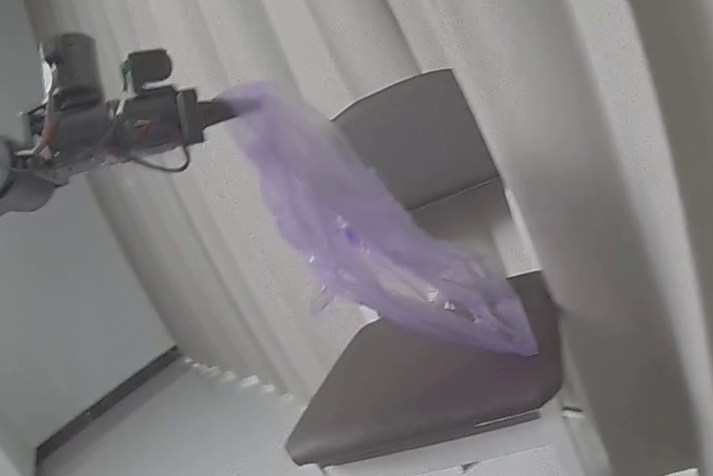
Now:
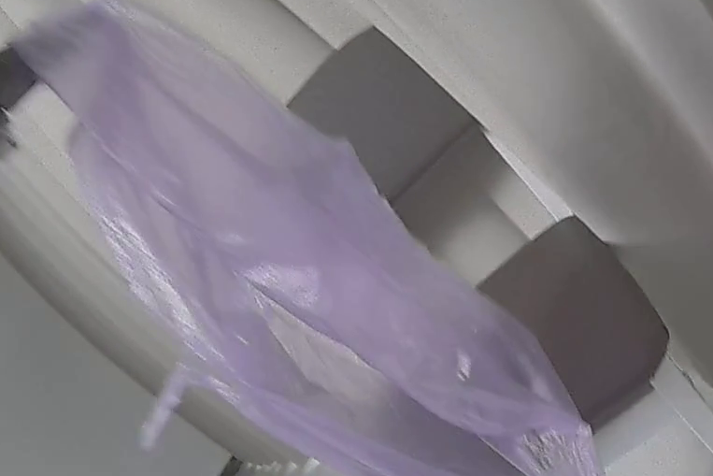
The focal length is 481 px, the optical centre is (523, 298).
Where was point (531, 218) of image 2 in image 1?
[514, 261]
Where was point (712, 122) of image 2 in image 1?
[660, 252]
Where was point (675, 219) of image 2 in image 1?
[613, 307]
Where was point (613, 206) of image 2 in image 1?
[571, 278]
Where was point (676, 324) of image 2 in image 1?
[584, 384]
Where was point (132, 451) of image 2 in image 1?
[88, 303]
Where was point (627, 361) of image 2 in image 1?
[525, 391]
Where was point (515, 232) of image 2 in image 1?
[500, 265]
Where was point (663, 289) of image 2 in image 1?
[586, 353]
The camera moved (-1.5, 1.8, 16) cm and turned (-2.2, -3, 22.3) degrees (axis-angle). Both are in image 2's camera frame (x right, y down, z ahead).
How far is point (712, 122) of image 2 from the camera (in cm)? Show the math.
In image 1: (660, 252)
Lens distortion: too large to triangulate
Depth ≈ 42.5 cm
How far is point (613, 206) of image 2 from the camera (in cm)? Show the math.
In image 1: (571, 278)
Lens distortion: small
Without the rotation = (571, 278) rotated by (2.2, 3, -22.3) degrees = (581, 238)
Disparity in x = 581 − 613 = -32 px
Pixels from centre = 581 − 523 = 58 px
Depth = (focal length × move right − pixels from centre × move ahead) ÷ disparity = (481 × (-1.5) − 58 × 16) ÷ (-32) = (-721.5 − 928) ÷ (-32) = -1649.5 ÷ (-32) = 51.5 cm
